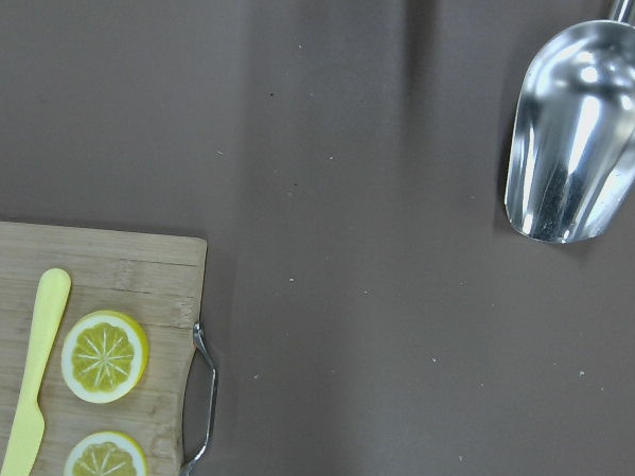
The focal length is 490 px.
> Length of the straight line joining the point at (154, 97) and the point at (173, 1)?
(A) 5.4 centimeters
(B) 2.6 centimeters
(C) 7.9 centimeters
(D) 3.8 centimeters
C
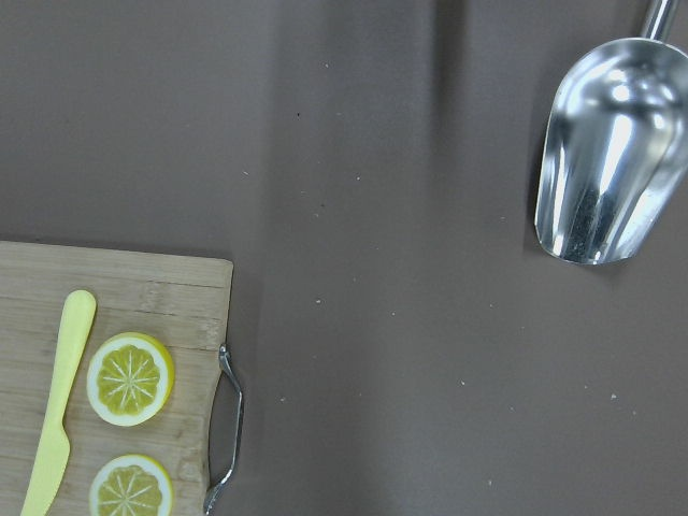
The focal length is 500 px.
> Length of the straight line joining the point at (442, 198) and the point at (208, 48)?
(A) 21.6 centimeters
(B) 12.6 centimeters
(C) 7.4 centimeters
A
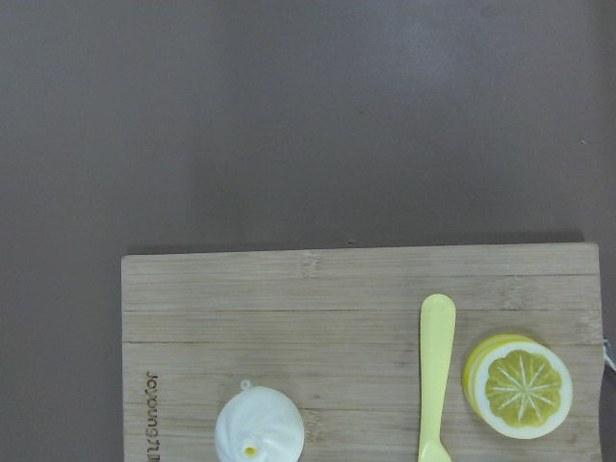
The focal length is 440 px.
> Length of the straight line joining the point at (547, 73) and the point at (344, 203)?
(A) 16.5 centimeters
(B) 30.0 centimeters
A
